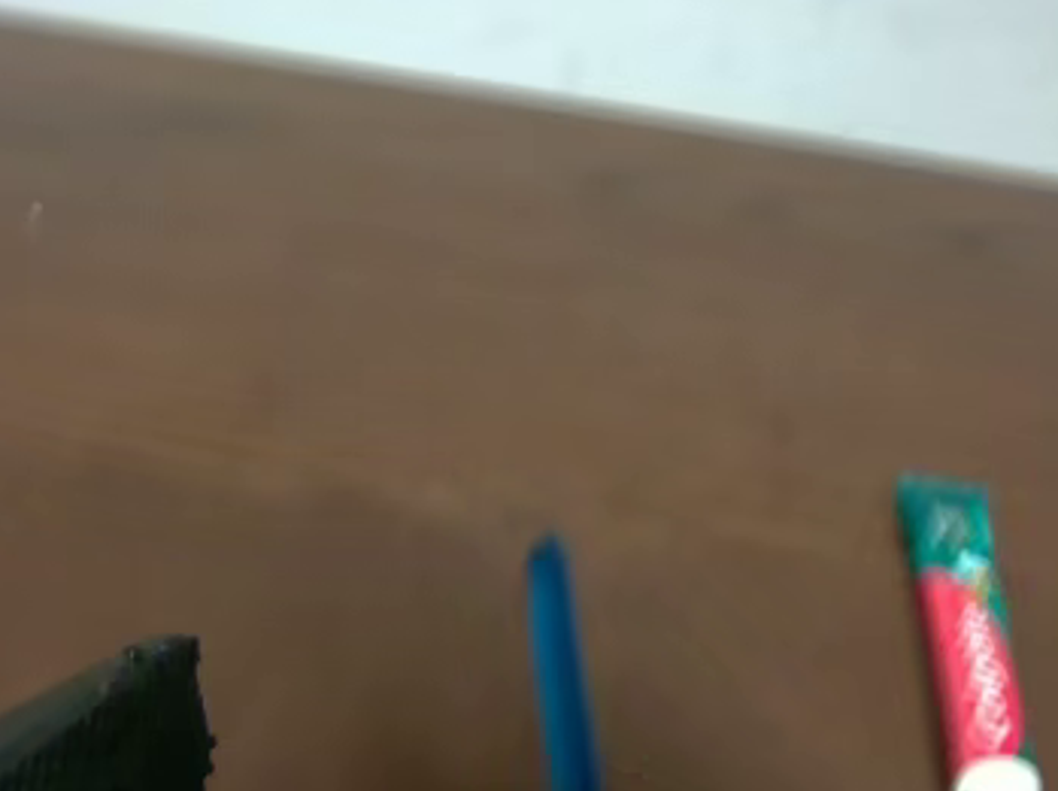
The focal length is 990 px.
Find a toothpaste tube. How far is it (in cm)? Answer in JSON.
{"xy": [941, 507], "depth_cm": 34.1}
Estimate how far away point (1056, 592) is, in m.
0.33
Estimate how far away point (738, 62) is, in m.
0.58
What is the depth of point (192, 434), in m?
0.33
